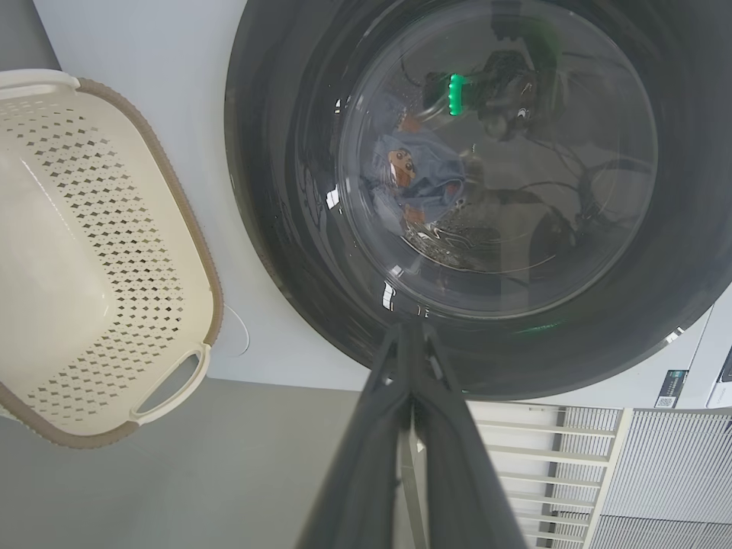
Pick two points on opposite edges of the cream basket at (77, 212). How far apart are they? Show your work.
True size ≈ 29.0 cm
Edges: (77, 80), (77, 447)
Size in pixels = 447 − 80 = 367 px
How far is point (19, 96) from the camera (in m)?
0.248
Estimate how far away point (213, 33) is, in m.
0.306
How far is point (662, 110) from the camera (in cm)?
27.4
